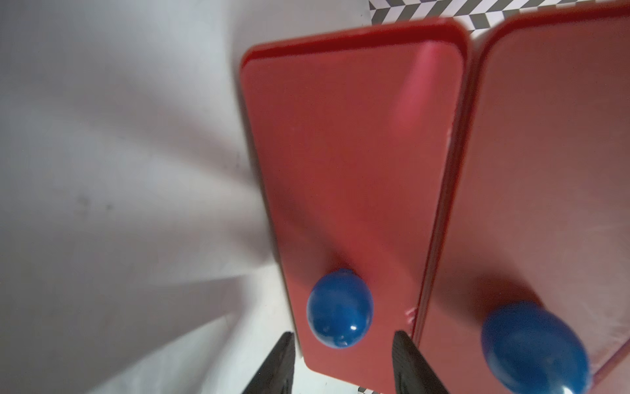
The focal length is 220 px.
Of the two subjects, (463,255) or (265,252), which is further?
(265,252)

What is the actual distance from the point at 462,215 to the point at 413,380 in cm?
5.3

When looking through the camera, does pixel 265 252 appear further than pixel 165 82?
Yes

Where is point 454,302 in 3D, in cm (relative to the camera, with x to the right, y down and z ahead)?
(5.5, 3.9, 9.6)

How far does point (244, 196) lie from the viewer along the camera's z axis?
0.096 meters

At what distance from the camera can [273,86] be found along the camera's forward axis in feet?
0.257

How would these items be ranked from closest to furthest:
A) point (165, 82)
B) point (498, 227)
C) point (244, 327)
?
point (165, 82)
point (498, 227)
point (244, 327)

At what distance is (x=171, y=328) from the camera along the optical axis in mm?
69

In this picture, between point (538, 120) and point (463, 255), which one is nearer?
point (538, 120)

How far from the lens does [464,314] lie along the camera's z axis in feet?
0.317

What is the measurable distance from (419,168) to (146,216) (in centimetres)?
8.3

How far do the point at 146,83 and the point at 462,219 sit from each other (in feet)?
0.330

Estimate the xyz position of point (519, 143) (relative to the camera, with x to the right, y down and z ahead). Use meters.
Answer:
(0.057, -0.017, 0.066)

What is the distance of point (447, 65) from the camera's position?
62mm

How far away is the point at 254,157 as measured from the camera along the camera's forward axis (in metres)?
0.100

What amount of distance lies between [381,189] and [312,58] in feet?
0.158

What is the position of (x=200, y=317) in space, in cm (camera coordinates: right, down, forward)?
(-4.6, 3.8, 7.9)

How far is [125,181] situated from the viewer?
5.2 cm

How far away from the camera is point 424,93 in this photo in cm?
6.6

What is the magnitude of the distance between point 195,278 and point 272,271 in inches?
1.99

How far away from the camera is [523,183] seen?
6.9 centimetres

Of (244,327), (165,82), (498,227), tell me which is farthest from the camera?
(244,327)

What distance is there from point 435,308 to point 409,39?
99mm
